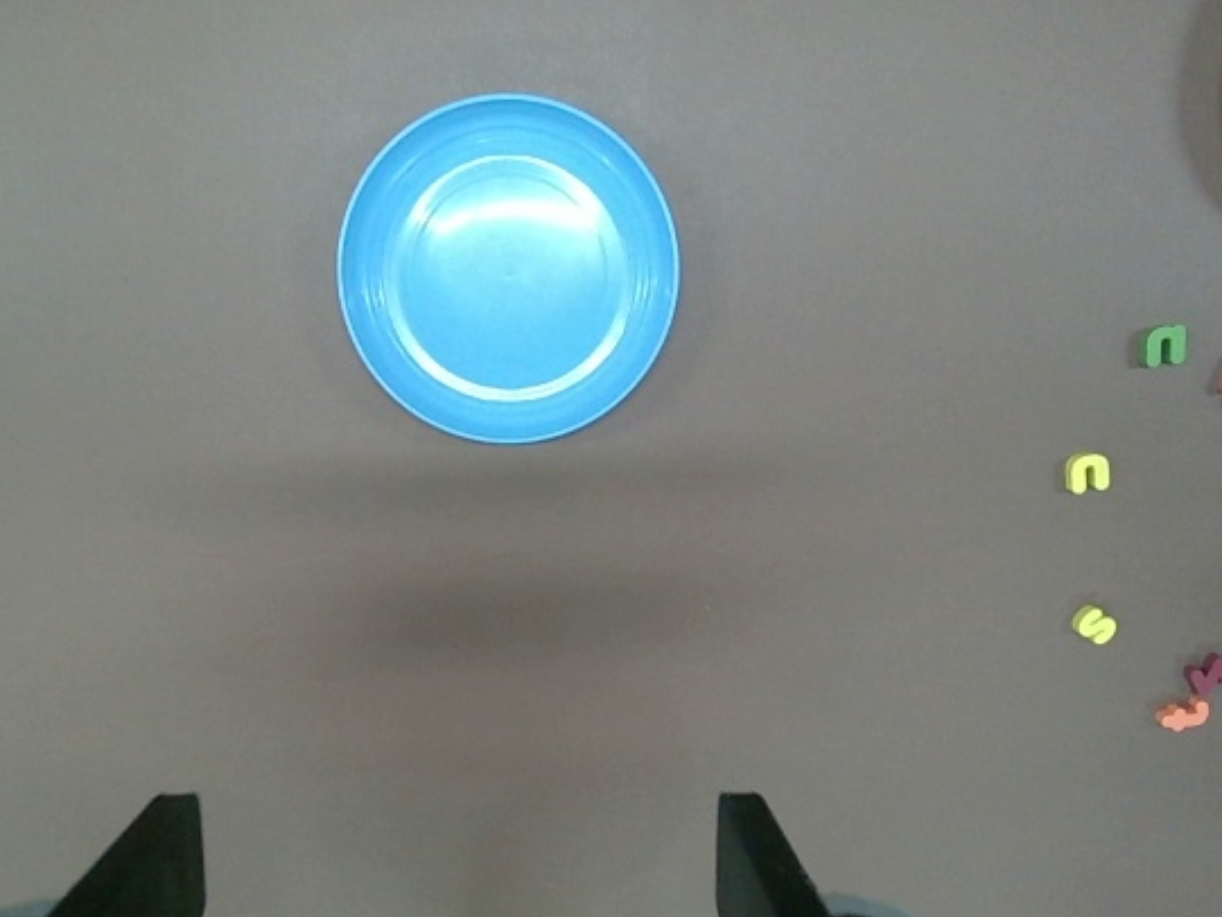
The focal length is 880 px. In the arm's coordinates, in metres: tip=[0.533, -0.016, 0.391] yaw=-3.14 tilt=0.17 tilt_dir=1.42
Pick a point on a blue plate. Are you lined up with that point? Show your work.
Blue plate: pixel (507, 236)
Where the gripper would land: (515, 427)
Offset right in the picture: about -0.004 m
Offset up in the picture: about 0.113 m
Picture right, in the arm's axes = (cos(yaw), sin(yaw)) = (cos(-3.14), sin(-3.14)) = (-1.000, -0.002)
Picture up, in the arm's axes = (-sin(yaw), cos(yaw)) = (0.002, -1.000)
Move = offset right * picture right + offset up * picture up = -0.004 * (-1.000, -0.002) + 0.113 * (0.002, -1.000) = (0.004, -0.113) m
Goal = tip + move = (0.533, -0.016) + (0.004, -0.113) = (0.537, -0.129) m
Distance to move = sqrt(0.004^2 + (-0.113)^2) = 0.113 m
Lined up (within 0.02 m)? 0.113 >= 0.02, so no
